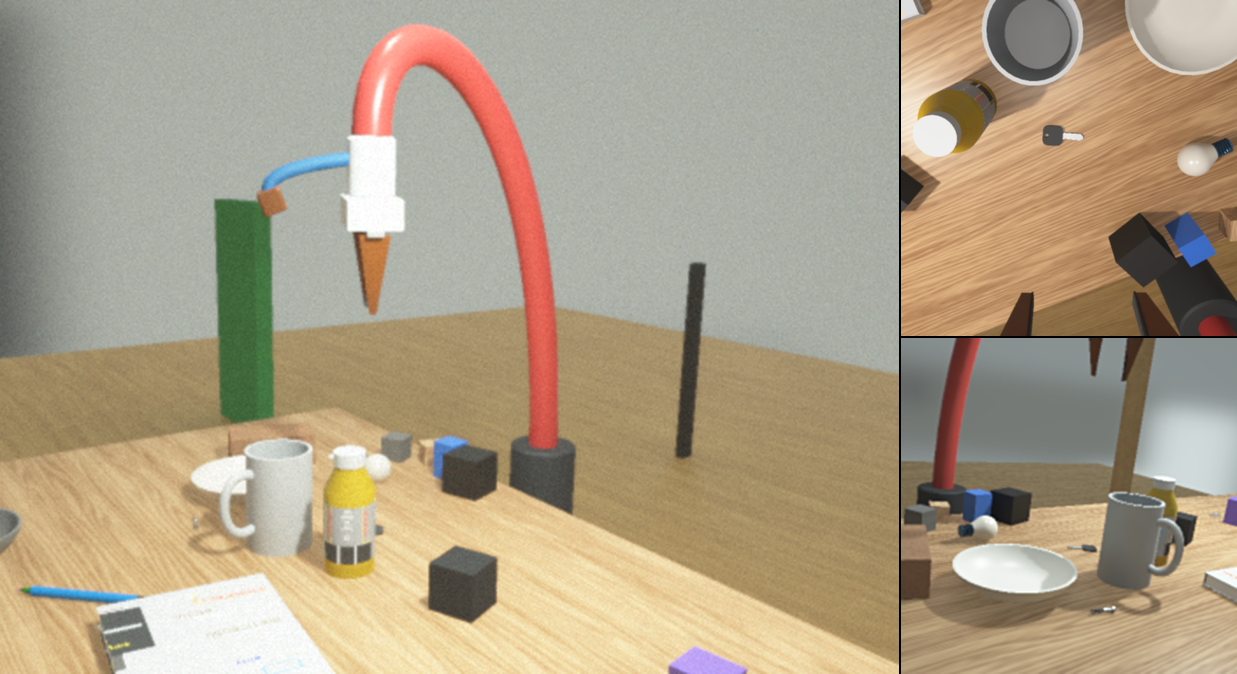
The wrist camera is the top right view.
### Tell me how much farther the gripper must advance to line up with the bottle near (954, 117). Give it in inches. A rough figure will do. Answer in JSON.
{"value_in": 5}

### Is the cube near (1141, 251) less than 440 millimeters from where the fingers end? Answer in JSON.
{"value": true}

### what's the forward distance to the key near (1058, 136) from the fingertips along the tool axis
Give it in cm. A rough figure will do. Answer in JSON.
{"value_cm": 24}

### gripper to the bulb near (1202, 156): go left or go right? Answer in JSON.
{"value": "right"}

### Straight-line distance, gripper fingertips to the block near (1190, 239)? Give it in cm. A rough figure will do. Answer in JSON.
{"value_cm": 27}

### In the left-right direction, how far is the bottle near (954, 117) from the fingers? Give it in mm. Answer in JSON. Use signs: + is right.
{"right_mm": -85}

